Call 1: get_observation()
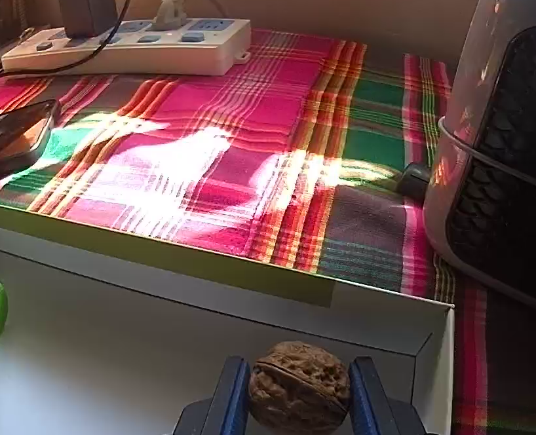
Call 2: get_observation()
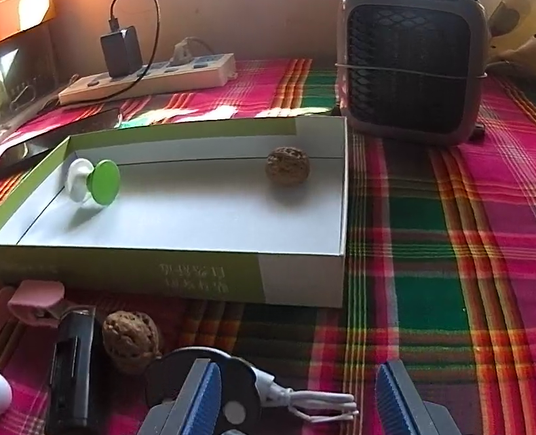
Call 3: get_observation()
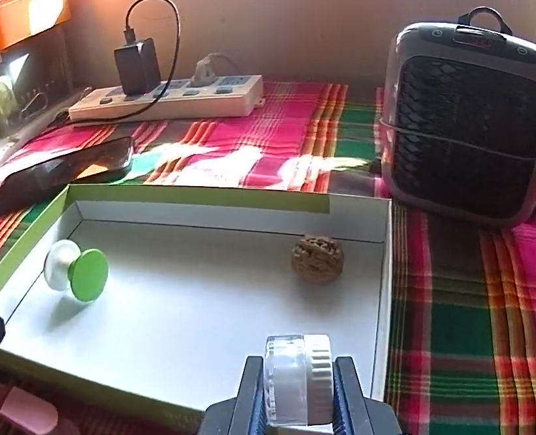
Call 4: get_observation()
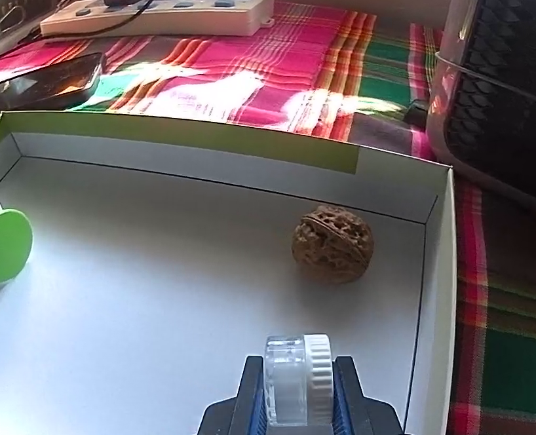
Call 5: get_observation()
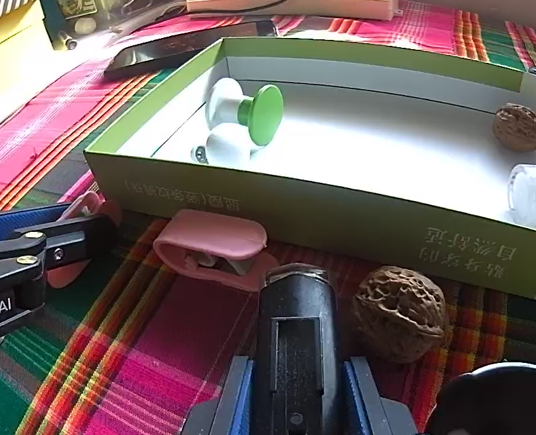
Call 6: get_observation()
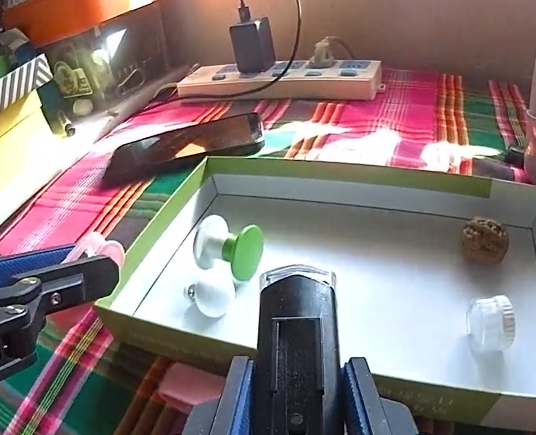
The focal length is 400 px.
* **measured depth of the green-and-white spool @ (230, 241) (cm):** 23.0
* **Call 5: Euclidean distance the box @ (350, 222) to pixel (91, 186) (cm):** 15.4
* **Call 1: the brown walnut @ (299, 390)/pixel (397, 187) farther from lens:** pixel (397, 187)
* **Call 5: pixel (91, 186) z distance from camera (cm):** 21.9
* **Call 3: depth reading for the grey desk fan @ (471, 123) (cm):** 22.0
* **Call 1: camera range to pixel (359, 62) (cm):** 32.3
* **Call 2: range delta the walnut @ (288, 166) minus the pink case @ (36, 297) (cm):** 7.6
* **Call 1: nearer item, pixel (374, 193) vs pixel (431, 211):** pixel (431, 211)
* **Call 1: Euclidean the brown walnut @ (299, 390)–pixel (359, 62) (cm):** 29.7
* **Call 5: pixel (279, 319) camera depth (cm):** 11.5
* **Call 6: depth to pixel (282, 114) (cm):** 42.5
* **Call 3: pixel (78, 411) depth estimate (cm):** 17.7
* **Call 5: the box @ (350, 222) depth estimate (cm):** 14.2
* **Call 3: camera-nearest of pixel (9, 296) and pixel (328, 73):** pixel (9, 296)
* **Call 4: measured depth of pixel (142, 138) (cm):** 18.3
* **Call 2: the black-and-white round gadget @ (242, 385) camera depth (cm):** 13.9
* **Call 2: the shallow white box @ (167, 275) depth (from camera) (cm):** 19.2
